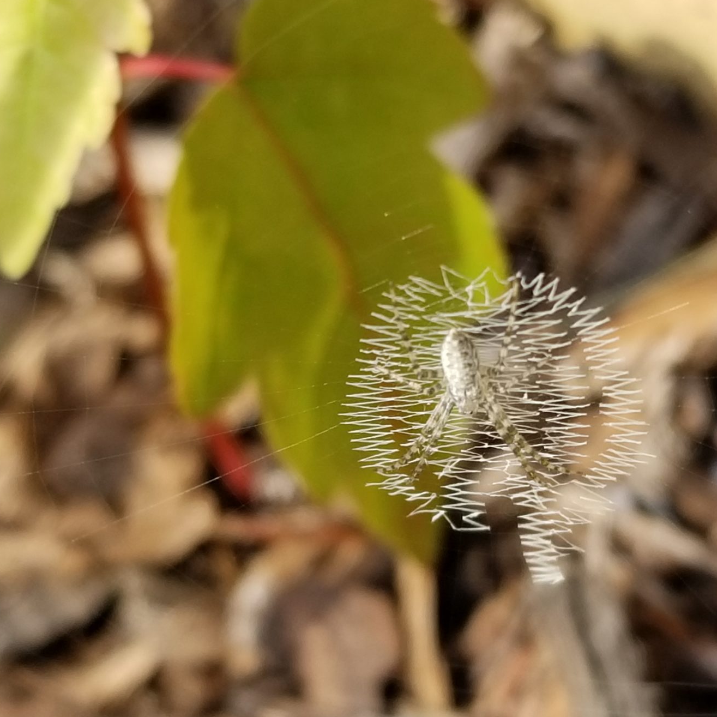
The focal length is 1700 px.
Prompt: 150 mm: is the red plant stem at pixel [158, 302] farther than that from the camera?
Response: yep

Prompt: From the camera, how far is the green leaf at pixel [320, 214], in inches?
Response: I'd say 6.8 in.

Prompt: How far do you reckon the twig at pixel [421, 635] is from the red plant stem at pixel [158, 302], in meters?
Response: Around 0.053 m.

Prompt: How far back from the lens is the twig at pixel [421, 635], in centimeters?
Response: 21.0 cm or so.

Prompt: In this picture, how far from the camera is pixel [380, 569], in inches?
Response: 8.4 in from the camera.

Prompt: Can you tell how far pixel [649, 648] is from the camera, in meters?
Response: Roughly 0.208 m from the viewpoint.

